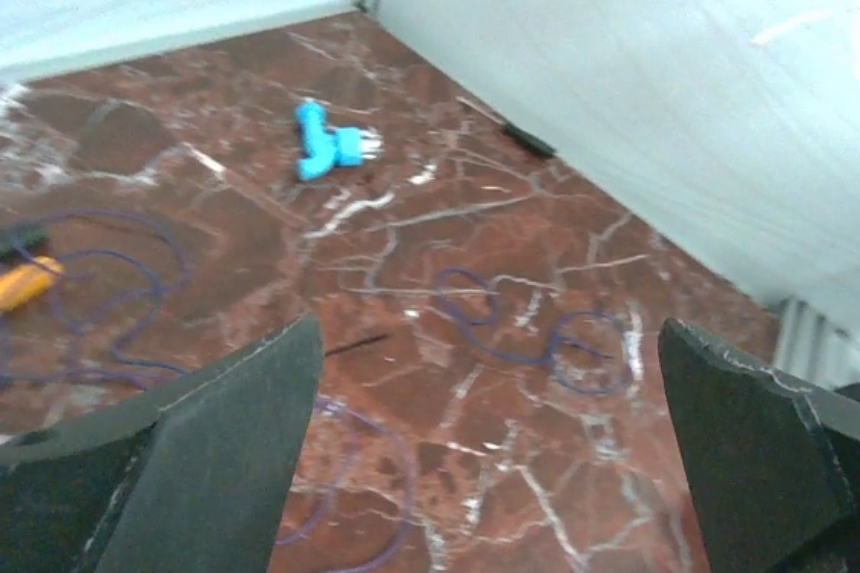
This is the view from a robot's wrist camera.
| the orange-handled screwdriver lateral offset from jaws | 29.6 centimeters to the left. |
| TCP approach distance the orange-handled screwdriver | 15.1 centimeters. |
